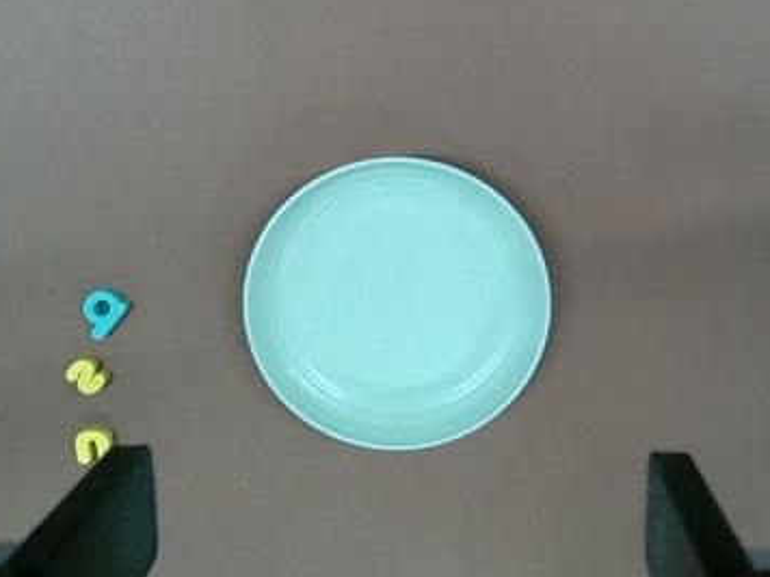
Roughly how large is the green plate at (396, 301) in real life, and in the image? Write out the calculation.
Real size ≈ 20.0 cm
Opposite edges: (243, 304), (552, 304)
Size in pixels = 552 - 243 = 309 px
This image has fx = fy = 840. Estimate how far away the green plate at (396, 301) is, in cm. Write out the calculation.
Distance from the camera = focal length * real size / size in pixels = 840 * 20.0 / 309 = 54.4 cm
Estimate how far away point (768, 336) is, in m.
0.573
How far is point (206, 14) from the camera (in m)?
0.531
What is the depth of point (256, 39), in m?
0.534
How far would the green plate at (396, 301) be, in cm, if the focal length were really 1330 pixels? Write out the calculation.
Distance from the camera = focal length * real size / size in pixels = 1330 * 20.0 / 309 = 86.1 cm
